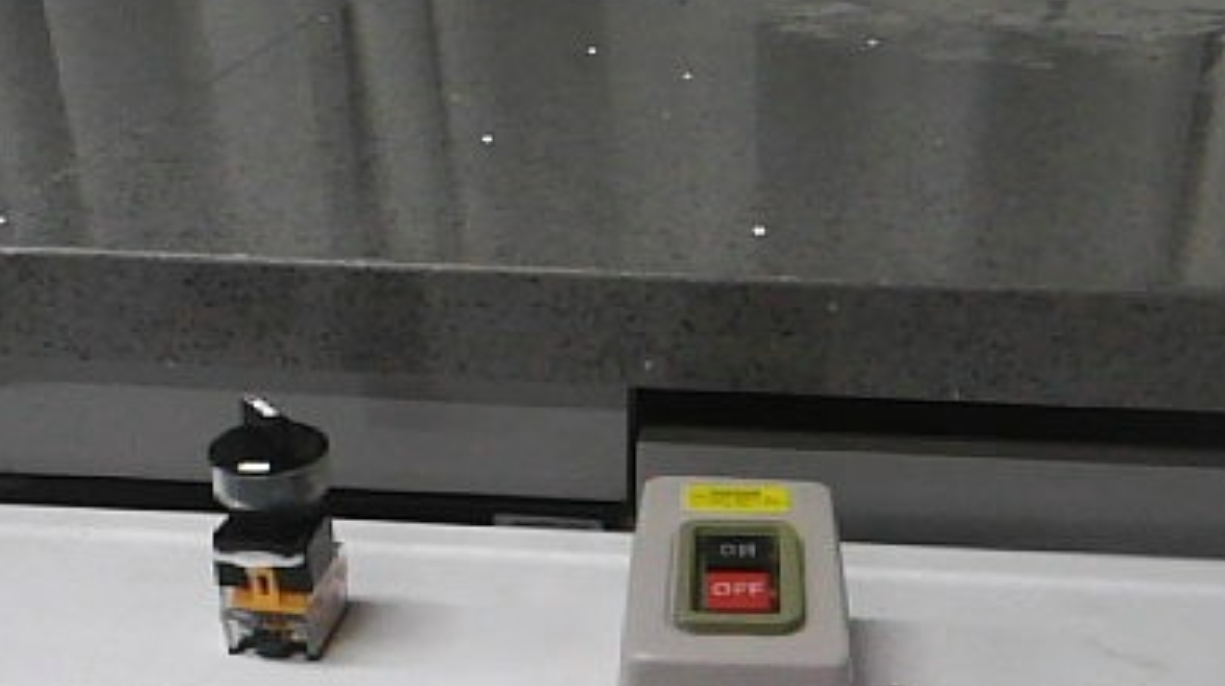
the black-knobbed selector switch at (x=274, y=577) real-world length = 3 inches
